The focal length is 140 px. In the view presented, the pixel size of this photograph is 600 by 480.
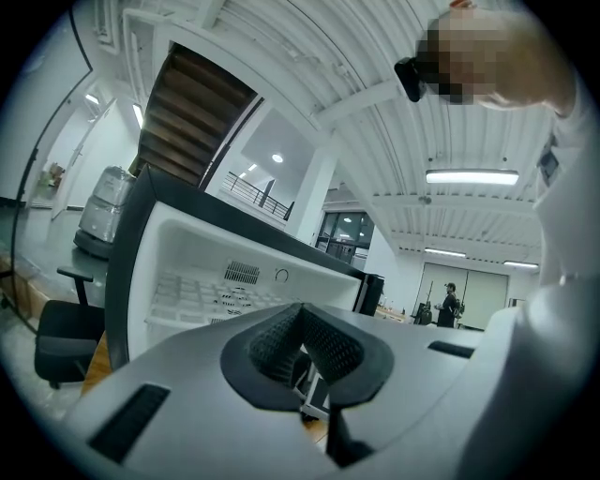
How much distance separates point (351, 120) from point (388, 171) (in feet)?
3.292

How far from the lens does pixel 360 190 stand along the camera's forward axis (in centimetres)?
227.8

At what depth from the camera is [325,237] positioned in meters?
5.502

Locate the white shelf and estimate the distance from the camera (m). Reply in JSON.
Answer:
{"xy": [202, 296], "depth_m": 0.201}

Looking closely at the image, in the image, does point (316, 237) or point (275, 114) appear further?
point (316, 237)

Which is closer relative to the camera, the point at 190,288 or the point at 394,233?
the point at 190,288

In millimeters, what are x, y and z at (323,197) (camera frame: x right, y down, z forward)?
(260, -468, 1546)

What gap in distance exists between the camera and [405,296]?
14.364 ft

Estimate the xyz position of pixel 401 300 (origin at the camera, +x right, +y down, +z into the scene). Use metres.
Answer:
(3.792, 2.326, 4.417)

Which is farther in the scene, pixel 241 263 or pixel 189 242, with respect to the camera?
pixel 241 263

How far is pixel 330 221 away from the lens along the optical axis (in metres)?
5.428

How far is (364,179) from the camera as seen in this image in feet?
7.431

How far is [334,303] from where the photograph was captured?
0.328m

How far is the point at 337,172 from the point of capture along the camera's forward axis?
6.739 feet

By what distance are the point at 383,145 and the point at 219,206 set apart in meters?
2.172

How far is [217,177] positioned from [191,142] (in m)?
1.388

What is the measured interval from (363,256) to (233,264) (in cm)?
534.1

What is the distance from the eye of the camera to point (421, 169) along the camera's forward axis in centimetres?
135.4
